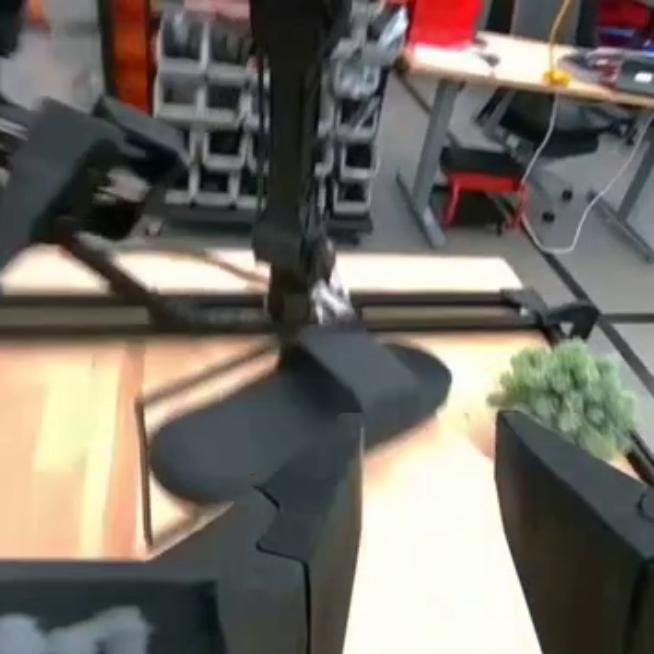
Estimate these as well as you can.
Aiming the tool tip at the black slide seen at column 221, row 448 without moving forward requires 10.6 centimetres left and 14.8 centimetres down.
Depth-wise, along the approach, the black slide lies in front of the fingers by 23.7 centimetres.
